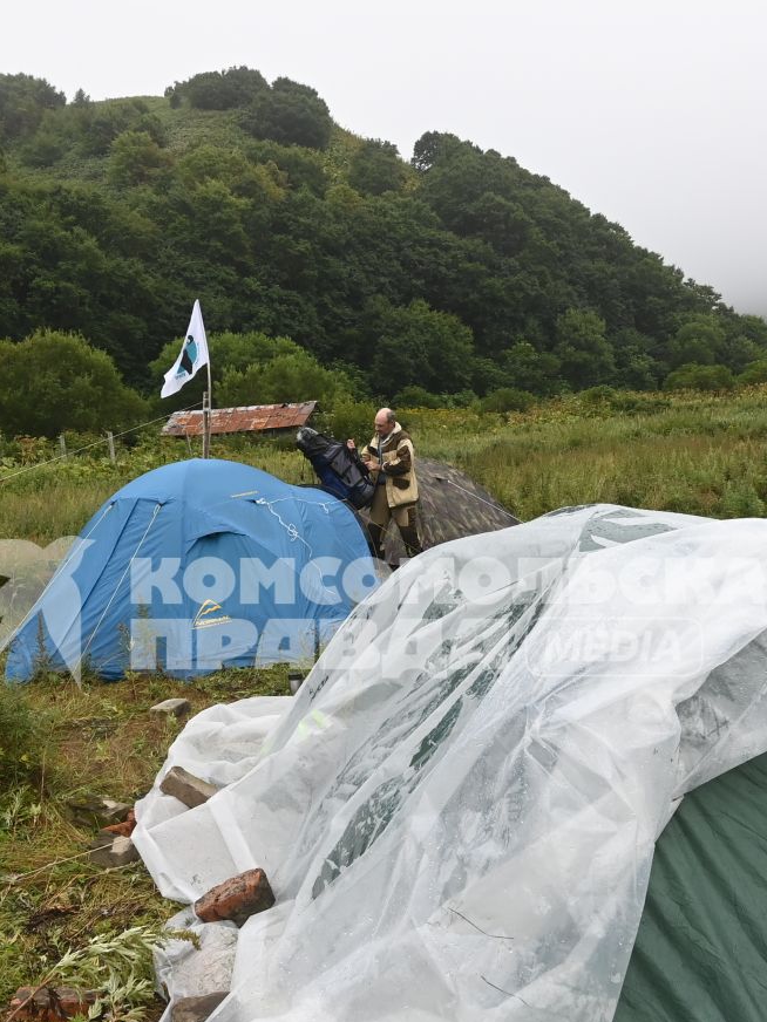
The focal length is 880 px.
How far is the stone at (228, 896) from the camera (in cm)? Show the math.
Opposite edges: (197, 919), (270, 883)
Real size ≈ 26.5 cm
Size in pixels = √((270 - 197)² + (919 - 883)²) = 81 px
Depth = focal length · real size / size in pixels = 880 · 26.5 / 81 = 287.9 cm
